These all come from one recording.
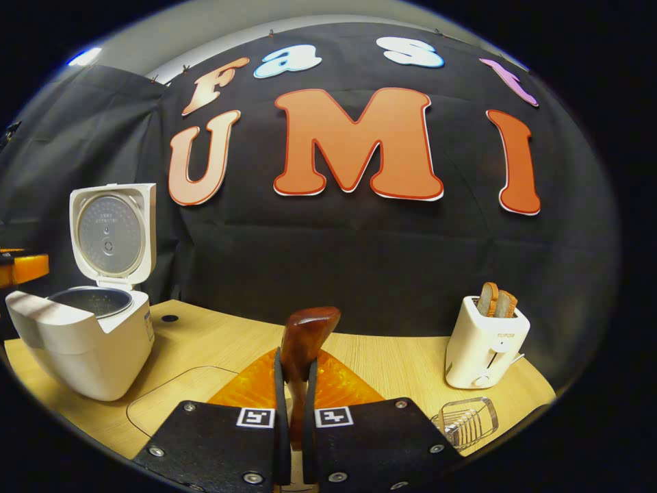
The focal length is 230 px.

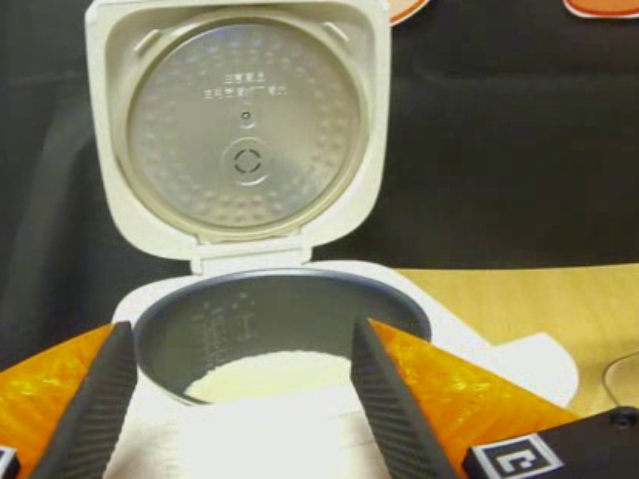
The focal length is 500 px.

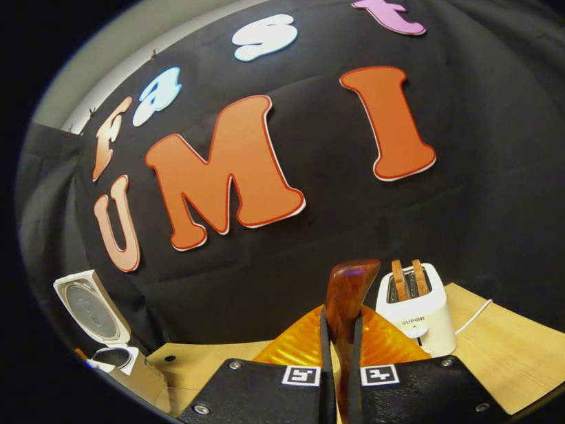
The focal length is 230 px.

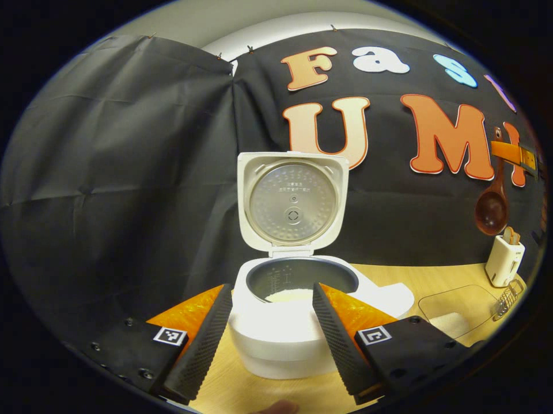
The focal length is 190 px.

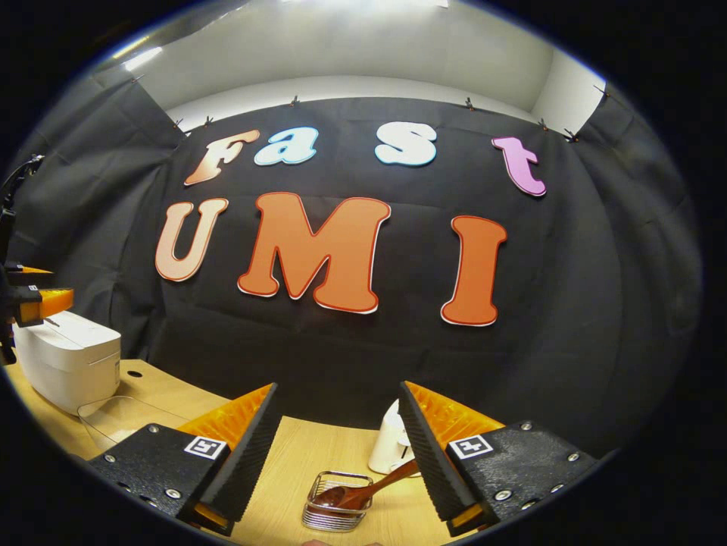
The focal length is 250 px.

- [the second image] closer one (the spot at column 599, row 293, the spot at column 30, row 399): the spot at column 30, row 399
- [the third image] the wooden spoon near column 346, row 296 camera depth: 10.1 cm
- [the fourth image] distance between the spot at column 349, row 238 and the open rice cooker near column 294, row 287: 32.6 cm
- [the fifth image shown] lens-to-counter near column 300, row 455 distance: 37.6 cm
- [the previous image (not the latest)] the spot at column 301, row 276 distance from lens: 41.4 cm
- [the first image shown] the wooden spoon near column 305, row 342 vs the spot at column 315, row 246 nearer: the wooden spoon near column 305, row 342
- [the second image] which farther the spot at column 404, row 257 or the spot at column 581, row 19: the spot at column 404, row 257
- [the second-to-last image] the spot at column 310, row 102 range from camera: 60.1 cm
